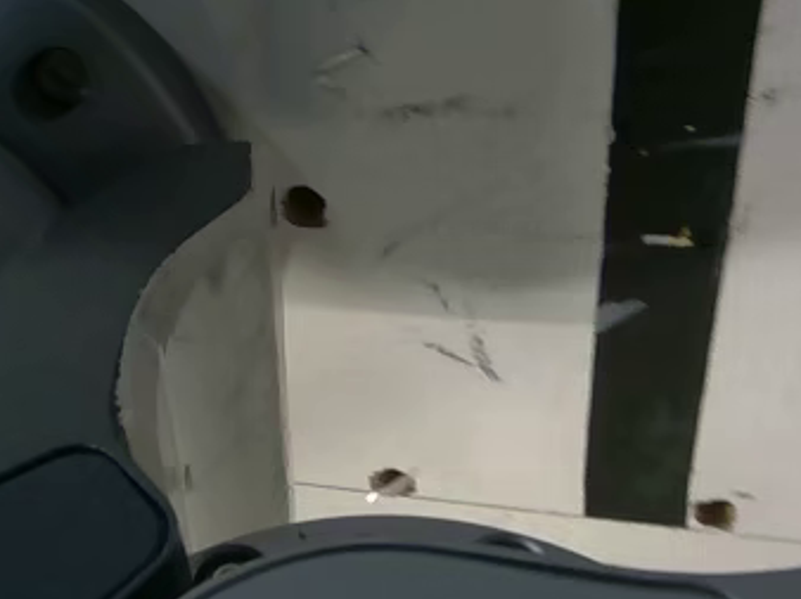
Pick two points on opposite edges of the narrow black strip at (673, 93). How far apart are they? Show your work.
Actual size ≈ 2.0 cm
Endpoints: (614, 85), (748, 105)
Size in the image = √((748 - 614)² + (105 - 85)²) = 135 px
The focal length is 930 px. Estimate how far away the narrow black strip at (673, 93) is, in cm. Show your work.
Depth = focal length × actual size / size in the image = 930 × 2.0 / 135 = 13.8 cm
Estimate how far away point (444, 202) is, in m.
0.167
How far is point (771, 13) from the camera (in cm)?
13.6
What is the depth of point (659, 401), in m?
0.177
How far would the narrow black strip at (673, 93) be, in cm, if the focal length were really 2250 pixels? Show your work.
Depth = focal length × actual size / size in the image = 2250 × 2.0 / 135 = 33.3 cm
